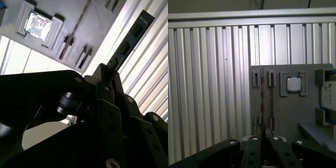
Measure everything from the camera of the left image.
### I'd like the distance from the camera to the ram located at (131, 41). Report lengths in mm. Answer in JSON.
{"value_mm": 128}

### Along whichever side is longest, how long is the ram located at (131, 41)? Report lengths in mm. Answer in JSON.
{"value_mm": 47}

